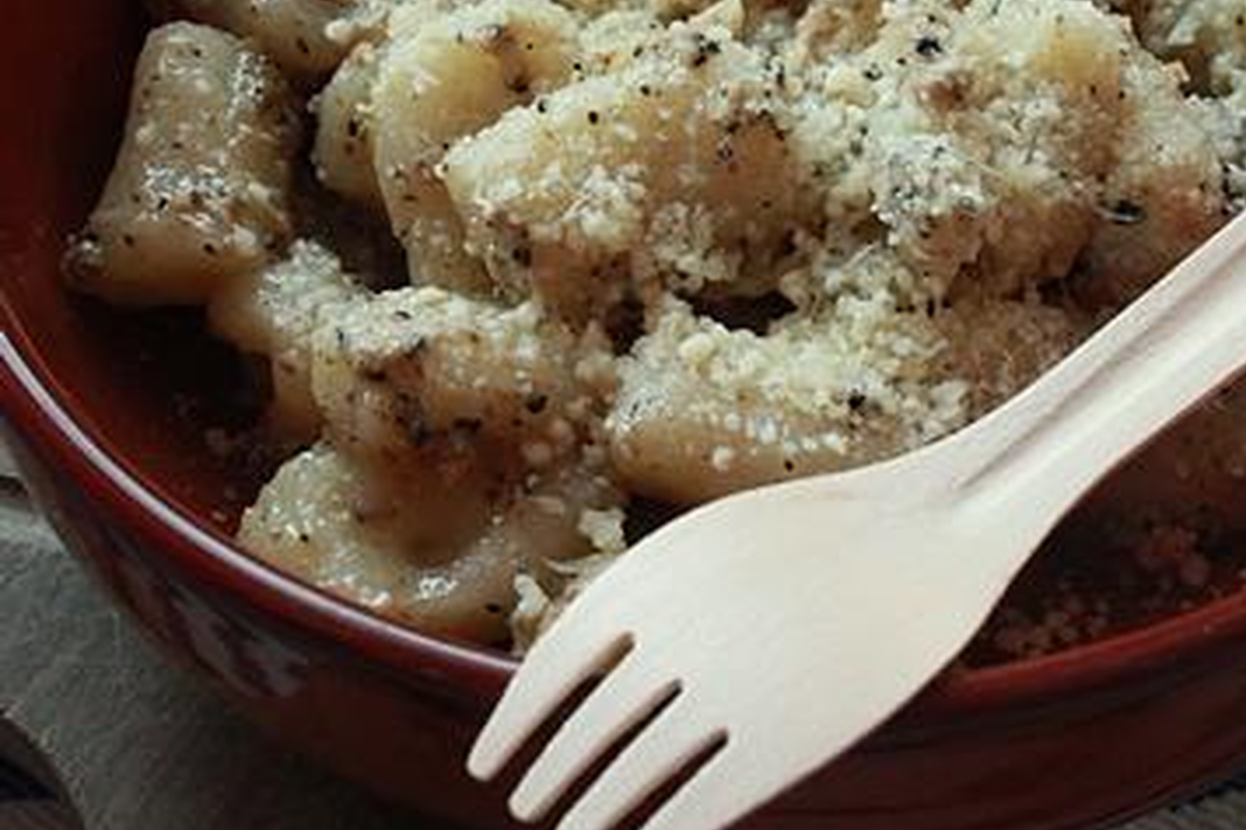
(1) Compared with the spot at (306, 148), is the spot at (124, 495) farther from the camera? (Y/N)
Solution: N
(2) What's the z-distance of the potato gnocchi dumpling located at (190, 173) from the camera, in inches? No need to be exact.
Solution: 15 inches
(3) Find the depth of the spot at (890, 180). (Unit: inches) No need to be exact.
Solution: 15 inches
